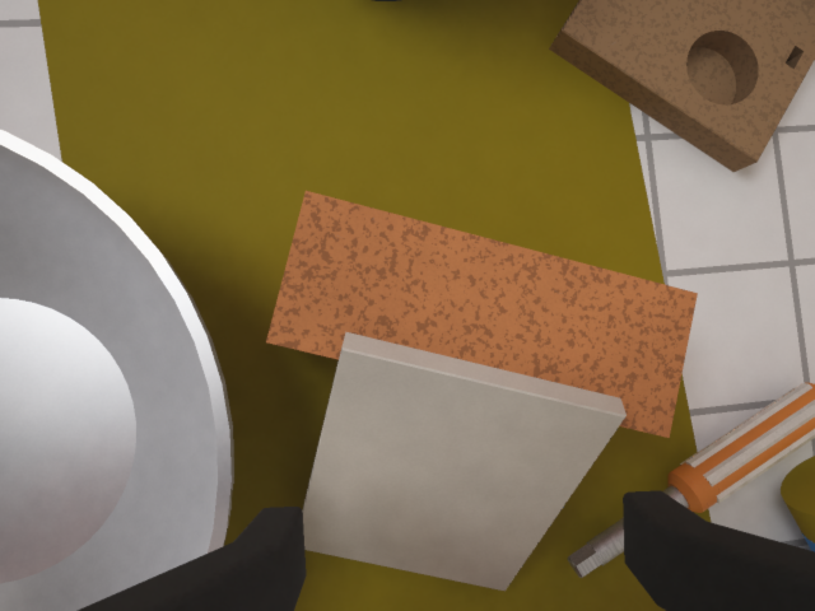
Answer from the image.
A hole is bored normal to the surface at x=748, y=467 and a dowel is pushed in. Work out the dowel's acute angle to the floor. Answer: 82°.
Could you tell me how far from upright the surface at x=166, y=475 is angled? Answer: 46°.
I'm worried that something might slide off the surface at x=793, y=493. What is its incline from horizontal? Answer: 90°.
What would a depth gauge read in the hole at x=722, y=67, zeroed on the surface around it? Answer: 1.4 centimeters.
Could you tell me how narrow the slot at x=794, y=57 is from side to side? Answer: 0.5 centimeters.
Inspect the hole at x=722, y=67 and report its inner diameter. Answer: 3.2 centimeters.
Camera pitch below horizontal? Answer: 83°.
